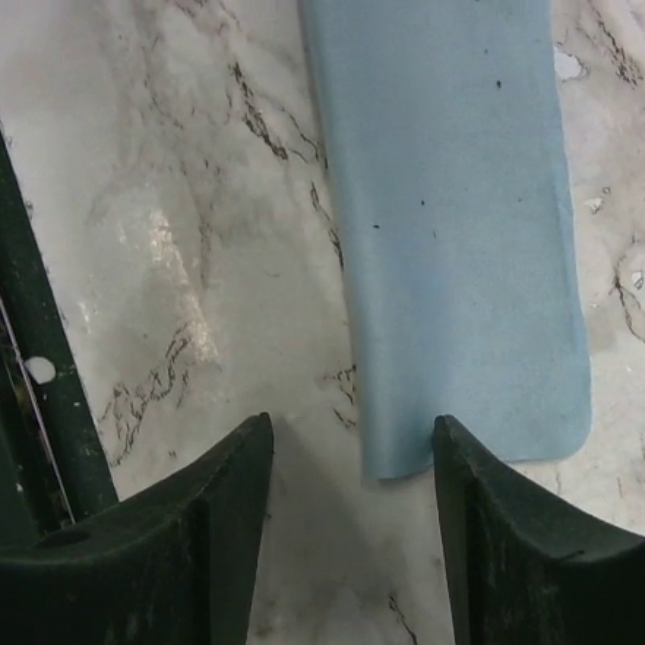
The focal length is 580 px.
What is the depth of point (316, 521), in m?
0.153
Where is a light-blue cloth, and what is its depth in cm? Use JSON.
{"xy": [438, 88], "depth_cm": 15.9}
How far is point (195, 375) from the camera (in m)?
0.154
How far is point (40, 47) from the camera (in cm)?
15.6
